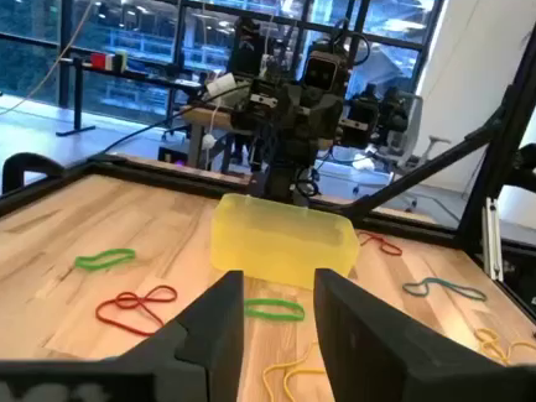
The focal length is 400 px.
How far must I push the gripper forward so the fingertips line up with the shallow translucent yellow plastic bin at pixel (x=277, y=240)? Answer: 0.350m
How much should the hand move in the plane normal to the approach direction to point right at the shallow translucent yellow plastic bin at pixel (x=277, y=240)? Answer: 0.026m right, then 0.136m down
